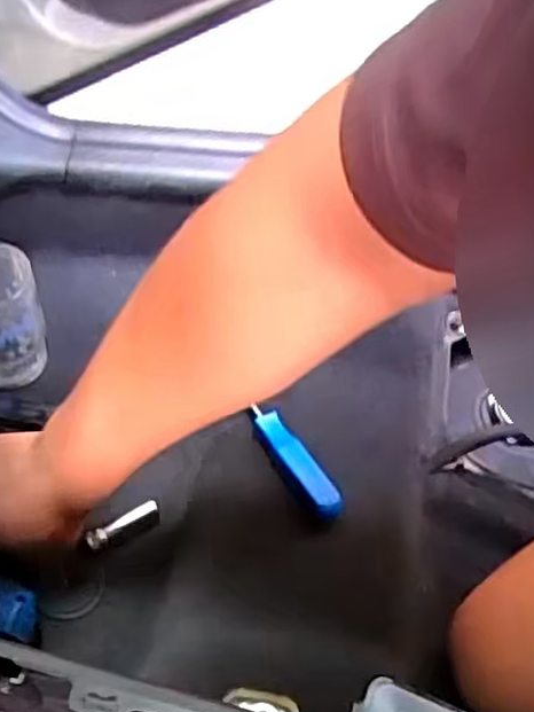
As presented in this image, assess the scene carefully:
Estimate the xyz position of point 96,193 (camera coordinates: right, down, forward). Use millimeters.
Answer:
(-179, -161, 822)

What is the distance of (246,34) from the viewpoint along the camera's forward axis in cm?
124.4

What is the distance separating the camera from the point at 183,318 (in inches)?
15.96

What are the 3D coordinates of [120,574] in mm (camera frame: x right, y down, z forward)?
(-111, 168, 558)

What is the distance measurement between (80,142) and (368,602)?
1.821 feet

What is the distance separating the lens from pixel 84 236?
0.824 m

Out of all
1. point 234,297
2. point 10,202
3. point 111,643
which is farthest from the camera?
point 10,202

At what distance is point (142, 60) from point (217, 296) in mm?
834

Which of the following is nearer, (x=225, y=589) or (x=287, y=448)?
(x=225, y=589)

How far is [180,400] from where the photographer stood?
1.400 feet

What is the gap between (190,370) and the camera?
41.6cm

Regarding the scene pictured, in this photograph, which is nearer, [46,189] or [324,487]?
[324,487]

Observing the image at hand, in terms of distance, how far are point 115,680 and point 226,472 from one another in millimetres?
303

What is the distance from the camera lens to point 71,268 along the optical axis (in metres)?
0.826

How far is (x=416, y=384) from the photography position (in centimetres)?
66.6

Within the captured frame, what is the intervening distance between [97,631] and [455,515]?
0.292m

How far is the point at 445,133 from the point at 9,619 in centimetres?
39.0

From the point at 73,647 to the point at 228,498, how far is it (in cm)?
16.4

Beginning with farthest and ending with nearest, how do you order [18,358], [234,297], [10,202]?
1. [10,202]
2. [18,358]
3. [234,297]

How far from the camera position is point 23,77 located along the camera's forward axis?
1.029 meters

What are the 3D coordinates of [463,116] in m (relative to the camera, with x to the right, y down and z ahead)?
(0.063, -0.076, 0.304)

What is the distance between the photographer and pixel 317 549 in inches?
21.61

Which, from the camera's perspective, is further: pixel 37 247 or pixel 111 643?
pixel 37 247
